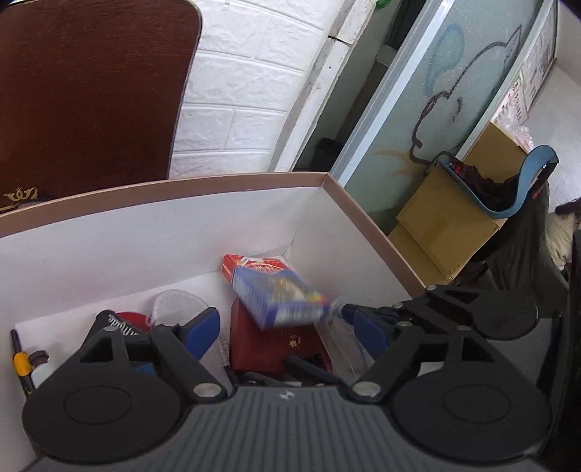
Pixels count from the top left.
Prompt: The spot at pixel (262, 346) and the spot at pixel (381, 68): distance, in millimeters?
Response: roughly 1863 mm

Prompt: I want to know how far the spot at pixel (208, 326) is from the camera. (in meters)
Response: roughly 0.122 m

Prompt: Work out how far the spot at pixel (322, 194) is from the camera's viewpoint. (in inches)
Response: roughly 9.5 in

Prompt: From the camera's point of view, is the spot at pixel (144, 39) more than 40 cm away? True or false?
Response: false

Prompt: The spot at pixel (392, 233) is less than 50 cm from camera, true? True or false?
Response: false

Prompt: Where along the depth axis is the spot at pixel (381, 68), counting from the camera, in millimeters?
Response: roughly 1420 mm

